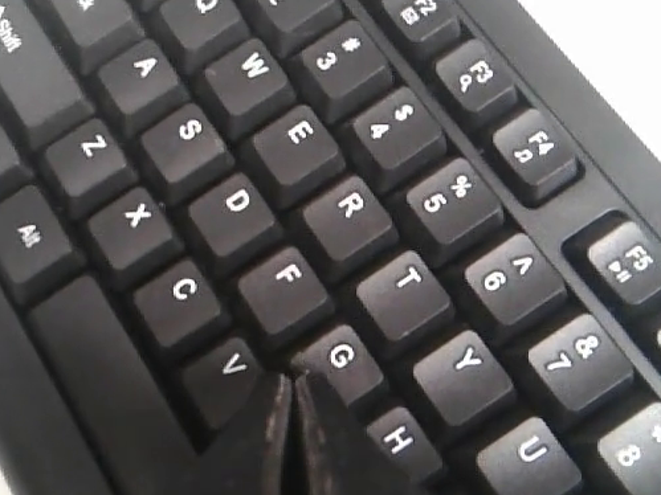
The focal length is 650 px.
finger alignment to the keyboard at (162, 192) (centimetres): left: 2.7, up: 4.1
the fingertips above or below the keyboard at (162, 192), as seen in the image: below
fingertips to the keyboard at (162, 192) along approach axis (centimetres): 3.7
